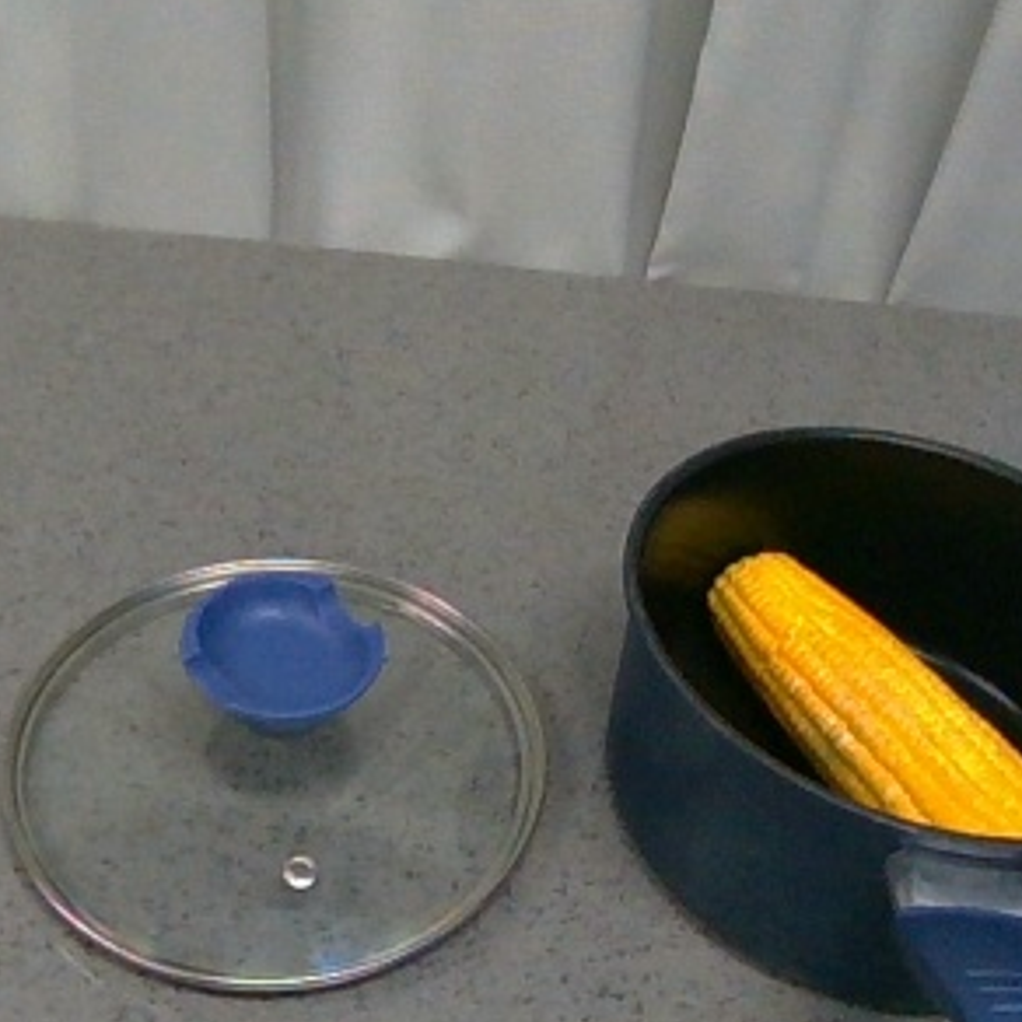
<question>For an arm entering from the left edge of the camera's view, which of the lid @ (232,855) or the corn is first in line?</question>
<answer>the lid</answer>
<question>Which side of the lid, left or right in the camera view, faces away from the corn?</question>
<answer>left</answer>
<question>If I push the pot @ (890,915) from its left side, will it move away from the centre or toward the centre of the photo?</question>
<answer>away from the centre</answer>
